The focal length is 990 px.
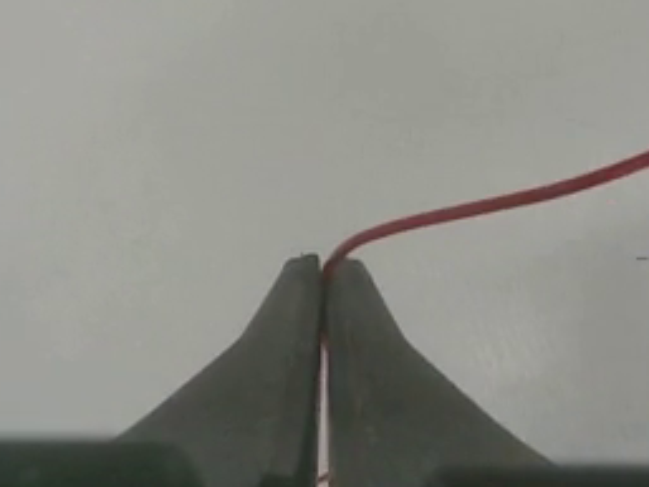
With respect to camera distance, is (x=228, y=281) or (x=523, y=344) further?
(x=228, y=281)

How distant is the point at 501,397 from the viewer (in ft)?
1.301

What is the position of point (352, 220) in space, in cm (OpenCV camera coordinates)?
(1.2, -1.1, 42.2)

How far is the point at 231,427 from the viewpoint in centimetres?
8.3

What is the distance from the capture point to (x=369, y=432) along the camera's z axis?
8.2cm

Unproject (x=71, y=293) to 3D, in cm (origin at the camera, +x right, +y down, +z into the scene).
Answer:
(-11.7, 2.2, 45.9)

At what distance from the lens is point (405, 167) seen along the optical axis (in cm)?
41.8

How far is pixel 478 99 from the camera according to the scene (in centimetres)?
41.2

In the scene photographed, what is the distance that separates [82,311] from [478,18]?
223 millimetres

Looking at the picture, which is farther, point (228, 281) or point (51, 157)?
point (51, 157)

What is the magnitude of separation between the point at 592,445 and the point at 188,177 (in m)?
0.208

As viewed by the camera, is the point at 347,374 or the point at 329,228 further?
the point at 329,228

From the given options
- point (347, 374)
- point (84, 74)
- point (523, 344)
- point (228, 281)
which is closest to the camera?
point (347, 374)

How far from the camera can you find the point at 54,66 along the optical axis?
18.71 inches

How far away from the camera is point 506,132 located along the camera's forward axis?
407 millimetres

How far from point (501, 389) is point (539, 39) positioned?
14.6cm

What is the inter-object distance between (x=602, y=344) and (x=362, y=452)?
328 millimetres

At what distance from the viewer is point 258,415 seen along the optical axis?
86 mm

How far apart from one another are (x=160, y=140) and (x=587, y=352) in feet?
0.694

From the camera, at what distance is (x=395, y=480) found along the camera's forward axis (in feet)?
0.231

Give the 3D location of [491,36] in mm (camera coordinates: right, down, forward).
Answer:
(72, -90, 413)

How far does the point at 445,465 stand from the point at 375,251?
34.4 cm

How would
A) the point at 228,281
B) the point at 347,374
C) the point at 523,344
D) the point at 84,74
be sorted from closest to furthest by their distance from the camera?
the point at 347,374 → the point at 523,344 → the point at 228,281 → the point at 84,74
